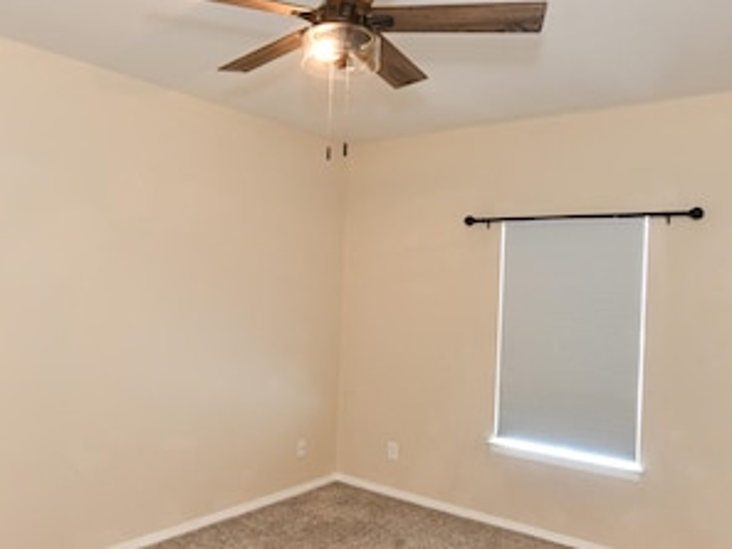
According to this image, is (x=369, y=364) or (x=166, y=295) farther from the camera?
(x=369, y=364)

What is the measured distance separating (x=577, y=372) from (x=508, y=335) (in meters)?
0.46

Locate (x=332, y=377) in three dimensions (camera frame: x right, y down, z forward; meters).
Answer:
(-0.27, 0.76, 4.65)

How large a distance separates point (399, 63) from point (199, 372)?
229 cm

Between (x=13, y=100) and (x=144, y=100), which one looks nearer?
(x=13, y=100)

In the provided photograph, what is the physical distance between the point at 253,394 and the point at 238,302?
61 centimetres

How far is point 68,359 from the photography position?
9.88ft

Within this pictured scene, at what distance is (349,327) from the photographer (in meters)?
4.67

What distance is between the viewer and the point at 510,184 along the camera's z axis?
4035 mm

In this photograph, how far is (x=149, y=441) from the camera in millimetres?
3391

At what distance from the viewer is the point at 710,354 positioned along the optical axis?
3.41 m

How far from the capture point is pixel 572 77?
3.23m

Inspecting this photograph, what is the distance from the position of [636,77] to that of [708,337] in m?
1.37

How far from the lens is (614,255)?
3.69 meters

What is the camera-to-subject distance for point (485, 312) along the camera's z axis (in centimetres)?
410

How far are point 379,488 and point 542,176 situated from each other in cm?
238

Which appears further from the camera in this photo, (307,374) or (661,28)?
(307,374)

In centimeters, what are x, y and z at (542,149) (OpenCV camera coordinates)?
(104, -75, 393)

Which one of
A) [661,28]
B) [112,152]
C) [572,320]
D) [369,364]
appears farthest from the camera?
[369,364]

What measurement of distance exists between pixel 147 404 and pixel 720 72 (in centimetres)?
331

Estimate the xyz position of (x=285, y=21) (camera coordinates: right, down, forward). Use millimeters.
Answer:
(-339, -1024, 2570)

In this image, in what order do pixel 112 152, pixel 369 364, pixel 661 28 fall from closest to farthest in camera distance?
pixel 661 28 → pixel 112 152 → pixel 369 364

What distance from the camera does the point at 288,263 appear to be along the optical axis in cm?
426
